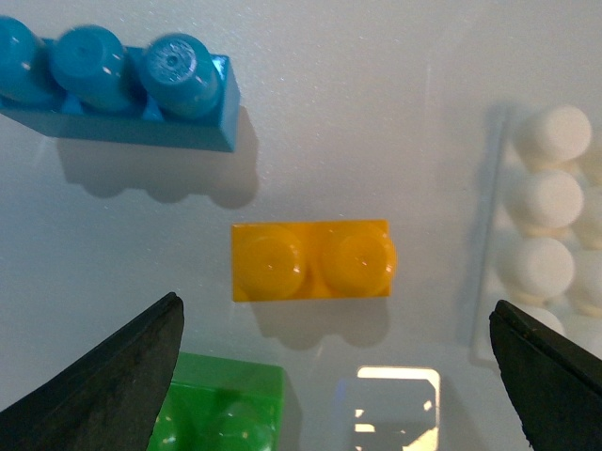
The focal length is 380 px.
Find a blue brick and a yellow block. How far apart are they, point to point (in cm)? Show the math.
Blue brick: pixel (118, 84), depth ≈ 13.6 cm
Yellow block: pixel (312, 260), depth ≈ 14.2 cm
Offset in the image plane ≈ 9.7 cm
Depth offset = 14.2 - 13.6 = 0.6 cm
Straight-line distance = √(offset in the image plane² + depth offset²) = √(9.7² + 0.6²) = 9.7 cm
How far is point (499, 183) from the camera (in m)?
0.190
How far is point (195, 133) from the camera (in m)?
0.159
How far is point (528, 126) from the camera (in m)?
0.177
